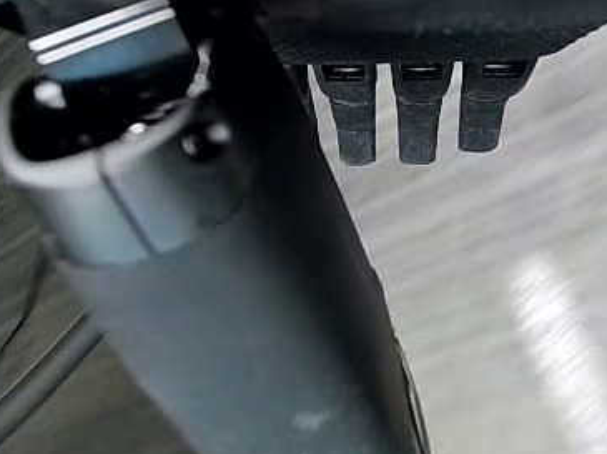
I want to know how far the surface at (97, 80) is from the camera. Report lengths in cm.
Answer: 5.7 cm
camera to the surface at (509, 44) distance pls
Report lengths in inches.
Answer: 3.3 in
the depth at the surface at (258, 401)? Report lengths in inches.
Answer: 2.5 in
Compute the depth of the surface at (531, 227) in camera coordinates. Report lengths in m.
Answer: 0.570 m
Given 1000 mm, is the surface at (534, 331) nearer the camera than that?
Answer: yep
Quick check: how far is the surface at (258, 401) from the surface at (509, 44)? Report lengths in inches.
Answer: 2.8 in
